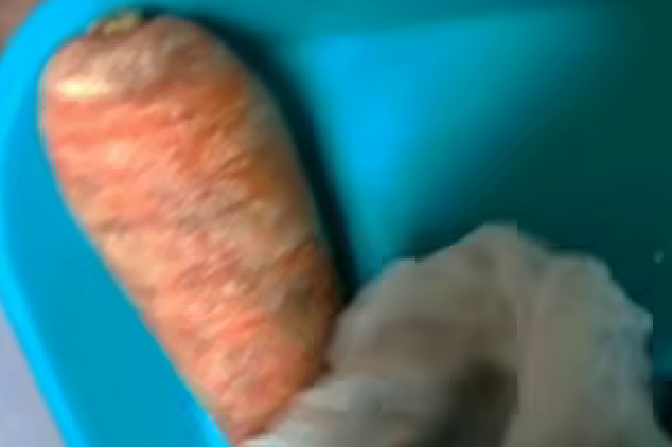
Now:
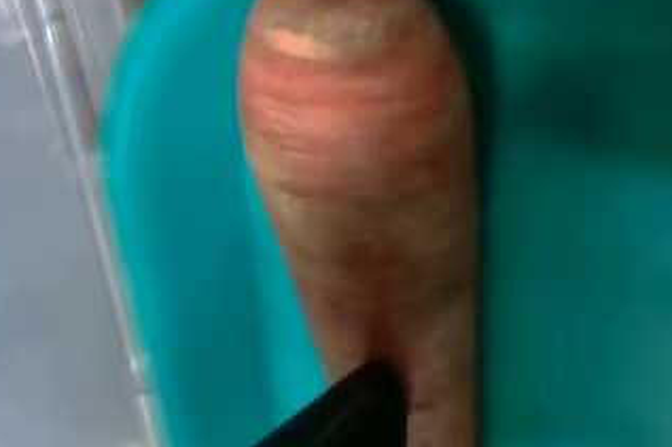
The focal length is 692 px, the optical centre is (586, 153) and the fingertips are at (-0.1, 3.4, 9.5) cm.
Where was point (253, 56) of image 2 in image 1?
[51, 112]
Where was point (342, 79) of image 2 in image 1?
[133, 109]
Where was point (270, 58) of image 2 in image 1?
[64, 108]
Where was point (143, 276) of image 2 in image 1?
[37, 354]
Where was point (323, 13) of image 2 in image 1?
[104, 55]
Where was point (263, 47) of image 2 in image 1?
[57, 101]
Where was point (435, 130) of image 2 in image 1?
[239, 139]
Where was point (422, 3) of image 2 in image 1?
[206, 35]
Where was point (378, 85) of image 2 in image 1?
[171, 108]
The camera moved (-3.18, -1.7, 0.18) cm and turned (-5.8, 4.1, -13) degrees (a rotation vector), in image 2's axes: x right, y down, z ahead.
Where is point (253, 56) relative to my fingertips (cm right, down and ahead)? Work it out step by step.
In image 1: (51, 112)
Lens distortion: small
Without the rotation = (51, 112) rotated by (5.8, -4.1, 13) degrees = (-11, -99)
Disparity in x = -11 - 253 = -264 px
Pixels from centre = -11 - 586 = -597 px
Depth = (focal length * move right - pixels from centre * move ahead) / disparity = (692 * (-3.18) - (-597) * 0.18) / (-264) = (-2200.56 - (-107.46)) / (-264) = -2093.1 / (-264) = 7.9 cm
Right of the camera = (x - centre x) * depth / focal length = (253 - 586) * 7.9 / 692 = -3.8 cm
Down from the camera = (y - centre y) * depth / focal length = (56 - 153) * 7.9 / 692 = -1.1 cm
From the fingertips = (right, down, depth) - fingertips = (-3.8, -1.1, 7.9) - (-0.1, 3.4, 9.5) = (-3.7, -4.5, -1.6) cm
Would the fingertips close on that exact spot? no
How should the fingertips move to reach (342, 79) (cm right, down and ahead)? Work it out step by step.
In image 1: (133, 109)
Lens distortion: small
Without the rotation = (133, 109) rotated by (5.8, -4.1, 13) degrees = (81, -80)
Disparity in x = 81 - 342 = -261 px
Pixels from centre = 81 - 586 = -505 px
Depth = (focal length * move right - pixels from centre * move ahead) / disparity = (692 * (-3.18) - (-505) * 0.18) / (-261) = (-2200.56 - (-90.9)) / (-261) = -2109.66 / (-261) = 8.1 cm
Right of the camera = (x - centre x) * depth / focal length = (342 - 586) * 8.1 / 692 = -2.9 cm
Down from the camera = (y - centre y) * depth / focal length = (79 - 153) * 8.1 / 692 = -0.9 cm
From the fingertips = (right, down, depth) - fingertips = (-2.9, -0.9, 8.1) - (-0.1, 3.4, 9.5) = (-2.8, -4.3, -1.4) cm
Would the fingertips close on that exact spot? no
